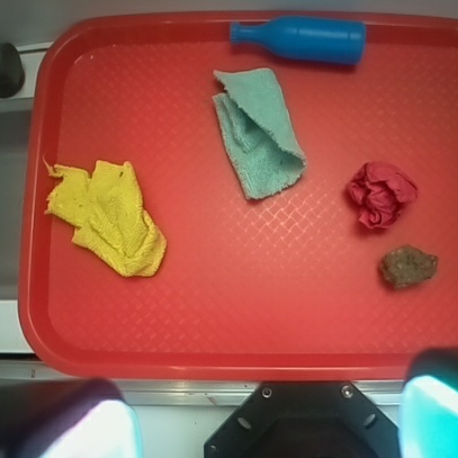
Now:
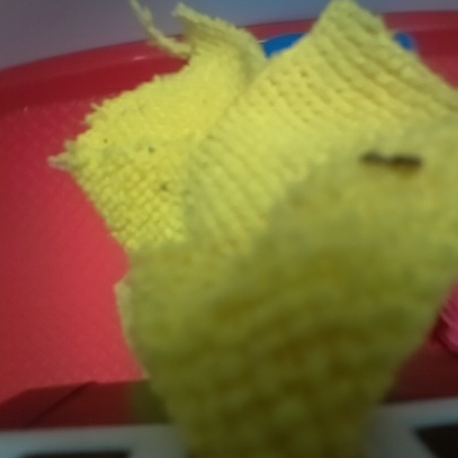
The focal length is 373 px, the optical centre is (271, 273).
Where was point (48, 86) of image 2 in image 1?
[132, 32]
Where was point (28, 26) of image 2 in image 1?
out of view
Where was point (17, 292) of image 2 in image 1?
[90, 158]
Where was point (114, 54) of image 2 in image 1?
[177, 17]
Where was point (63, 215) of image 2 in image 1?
[130, 113]
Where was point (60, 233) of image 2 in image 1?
[126, 123]
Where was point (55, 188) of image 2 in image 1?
[127, 96]
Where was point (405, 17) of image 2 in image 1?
[364, 13]
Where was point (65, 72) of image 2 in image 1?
[145, 24]
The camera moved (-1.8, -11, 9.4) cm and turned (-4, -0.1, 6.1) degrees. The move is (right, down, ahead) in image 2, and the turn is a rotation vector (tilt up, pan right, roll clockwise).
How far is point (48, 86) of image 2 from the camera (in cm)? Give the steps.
Match in image 1: (132, 32)
Lens distortion: too large to triangulate
Depth ≈ 19.4 cm
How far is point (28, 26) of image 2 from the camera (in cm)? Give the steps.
Match in image 1: out of view, so can't triangulate
Depth ≈ 17.1 cm
